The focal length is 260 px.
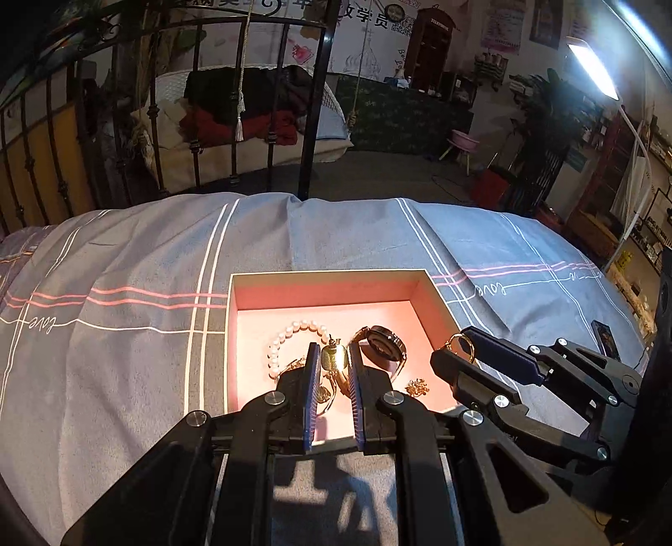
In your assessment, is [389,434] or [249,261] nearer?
[389,434]

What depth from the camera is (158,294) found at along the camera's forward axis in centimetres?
22.8

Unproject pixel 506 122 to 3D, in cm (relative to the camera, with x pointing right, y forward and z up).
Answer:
(192.9, 201.7, 182.4)

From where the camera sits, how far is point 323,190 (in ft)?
4.997

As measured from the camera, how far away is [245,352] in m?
0.216

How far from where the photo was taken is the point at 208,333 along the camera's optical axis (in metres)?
0.218

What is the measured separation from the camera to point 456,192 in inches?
76.35

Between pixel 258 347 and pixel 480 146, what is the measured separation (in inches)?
130.89

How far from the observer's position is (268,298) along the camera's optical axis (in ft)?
0.801

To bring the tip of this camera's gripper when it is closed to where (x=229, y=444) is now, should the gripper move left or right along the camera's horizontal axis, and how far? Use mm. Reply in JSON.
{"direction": "left", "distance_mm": 31}

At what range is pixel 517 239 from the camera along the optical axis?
0.460 meters

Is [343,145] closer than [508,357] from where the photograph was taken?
No

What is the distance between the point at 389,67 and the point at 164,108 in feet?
7.571

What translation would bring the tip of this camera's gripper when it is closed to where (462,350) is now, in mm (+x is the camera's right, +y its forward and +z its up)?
(78, 11, -6)

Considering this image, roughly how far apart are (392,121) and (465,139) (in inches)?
33.56

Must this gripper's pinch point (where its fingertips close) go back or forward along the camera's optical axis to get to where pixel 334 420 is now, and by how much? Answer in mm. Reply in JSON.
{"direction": "forward", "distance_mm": 57}

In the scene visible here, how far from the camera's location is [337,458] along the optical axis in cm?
16.1

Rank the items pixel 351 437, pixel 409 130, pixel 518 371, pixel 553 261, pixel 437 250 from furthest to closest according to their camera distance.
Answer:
pixel 409 130 → pixel 553 261 → pixel 437 250 → pixel 351 437 → pixel 518 371

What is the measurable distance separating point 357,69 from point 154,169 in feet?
7.232

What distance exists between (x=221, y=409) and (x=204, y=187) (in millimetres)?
1121

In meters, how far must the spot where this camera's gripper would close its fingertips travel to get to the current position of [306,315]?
0.130

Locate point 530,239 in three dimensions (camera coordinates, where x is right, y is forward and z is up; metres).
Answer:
(0.459, 0.477, 0.103)

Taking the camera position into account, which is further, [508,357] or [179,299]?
[179,299]

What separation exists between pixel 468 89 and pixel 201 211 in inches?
134.93

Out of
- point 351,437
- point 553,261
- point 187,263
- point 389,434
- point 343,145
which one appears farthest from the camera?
point 343,145

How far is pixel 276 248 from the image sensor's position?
1.029 feet

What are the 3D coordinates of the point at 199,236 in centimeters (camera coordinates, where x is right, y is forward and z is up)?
(-17.3, 29.2, 5.9)
